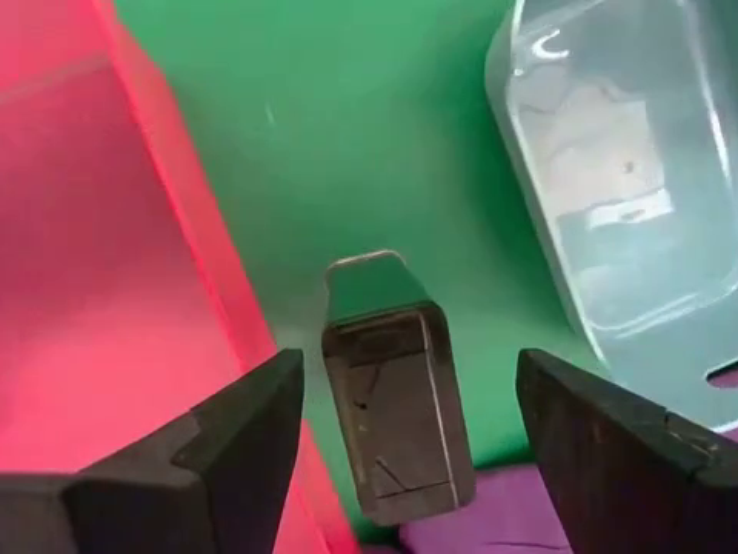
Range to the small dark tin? 4.7 inches
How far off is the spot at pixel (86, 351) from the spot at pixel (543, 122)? 7.7 inches
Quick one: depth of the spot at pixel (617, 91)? 7.3 inches
